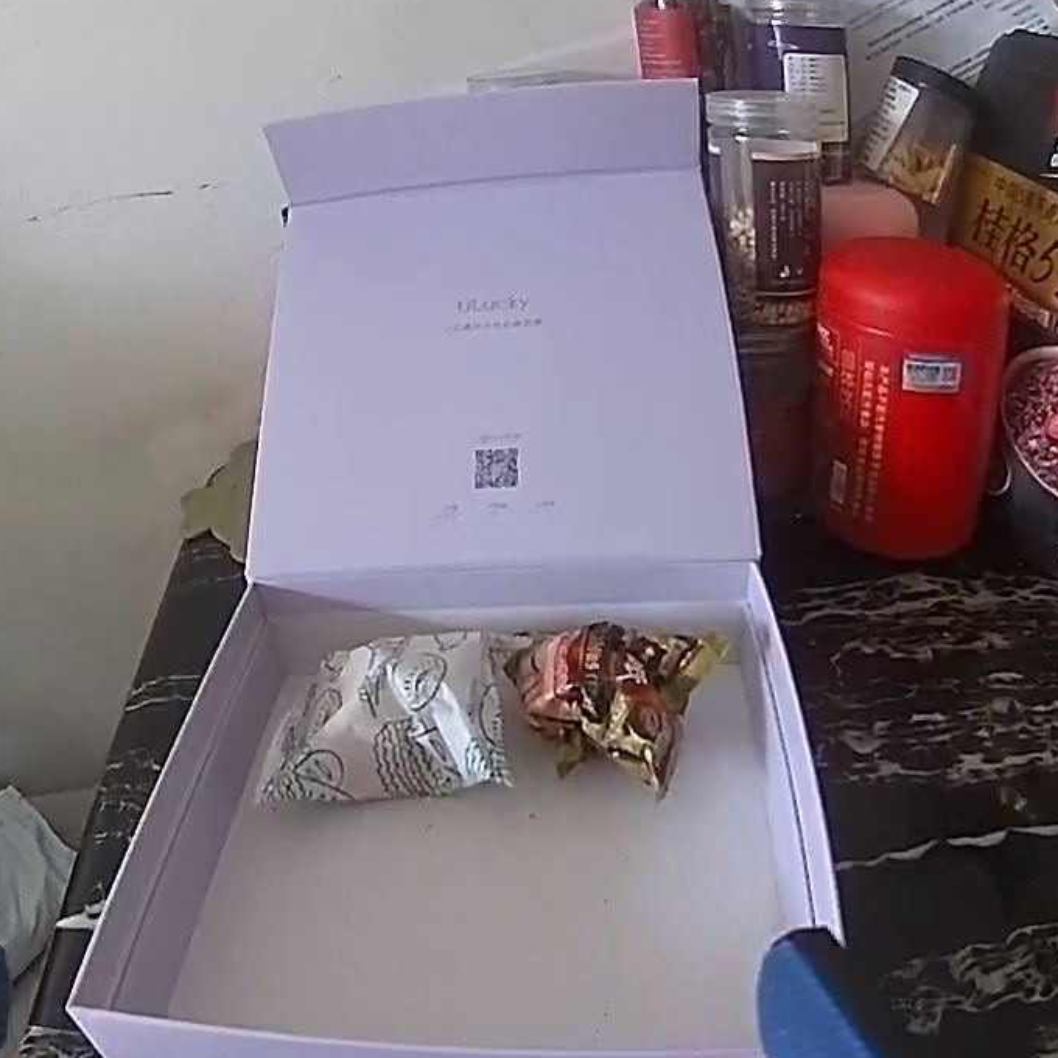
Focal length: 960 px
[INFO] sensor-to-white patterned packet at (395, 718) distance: 36.0 cm
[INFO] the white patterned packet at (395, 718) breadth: 6.2 cm
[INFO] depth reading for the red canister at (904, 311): 37.3 cm
